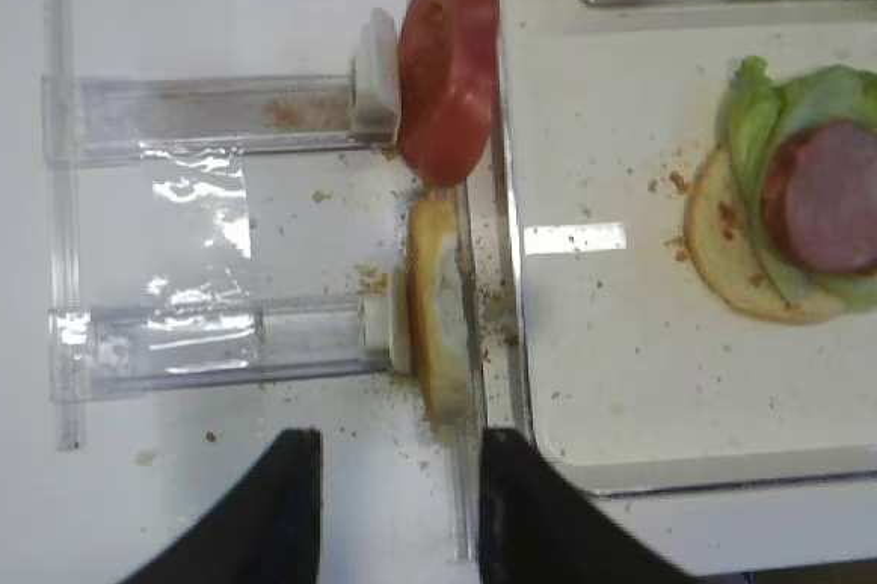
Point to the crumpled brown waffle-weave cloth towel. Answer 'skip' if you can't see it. skip
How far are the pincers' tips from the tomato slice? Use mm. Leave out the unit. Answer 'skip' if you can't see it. 206
